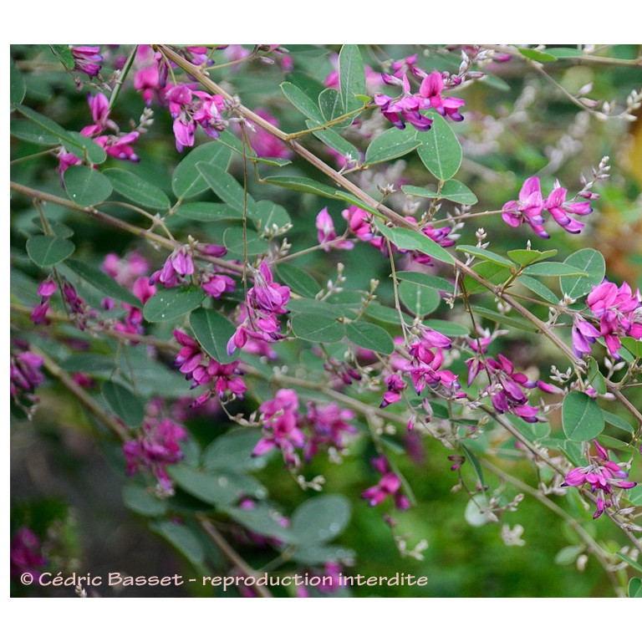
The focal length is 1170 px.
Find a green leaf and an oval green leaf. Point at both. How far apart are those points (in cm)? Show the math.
Green leaf: at (67, 137), depth ≈ 37.0 cm
Oval green leaf: at (440, 149), depth ≈ 36.2 cm
Offset in the image plane ≈ 11.8 cm
Depth offset = 37.0 − 36.2 = 0.8 cm
Total distance = √(offset in the image plane² + depth offset²) = √(11.8² + 0.8²) = 11.8 cm
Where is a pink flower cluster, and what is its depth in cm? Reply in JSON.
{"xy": [301, 428], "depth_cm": 46.4}
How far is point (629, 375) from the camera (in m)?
0.343
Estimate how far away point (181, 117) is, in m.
0.363
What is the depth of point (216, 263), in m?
0.382
